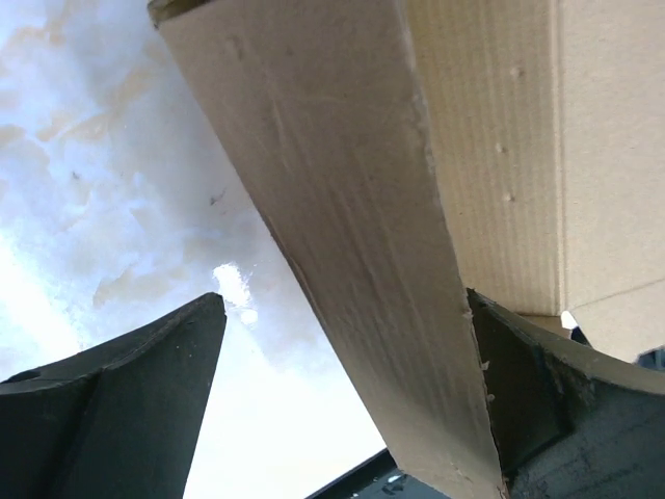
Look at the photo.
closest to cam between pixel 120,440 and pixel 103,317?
pixel 120,440
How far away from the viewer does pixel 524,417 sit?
9.7 centimetres
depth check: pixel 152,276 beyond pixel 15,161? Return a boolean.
true
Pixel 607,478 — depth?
6.9 centimetres
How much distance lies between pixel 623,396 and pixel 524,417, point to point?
3.9 centimetres
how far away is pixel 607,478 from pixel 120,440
9.1 centimetres
